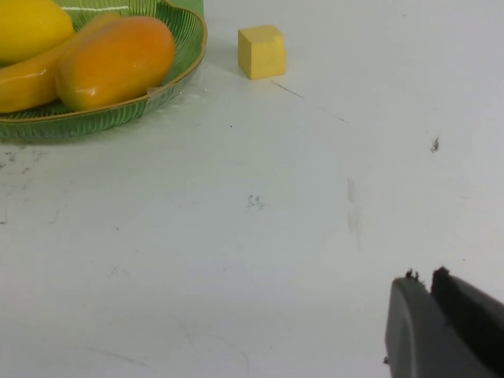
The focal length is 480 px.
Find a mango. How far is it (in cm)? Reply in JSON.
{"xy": [117, 64], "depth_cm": 36.0}
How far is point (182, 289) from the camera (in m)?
0.265
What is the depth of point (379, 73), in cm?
44.5
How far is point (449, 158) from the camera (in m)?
0.349
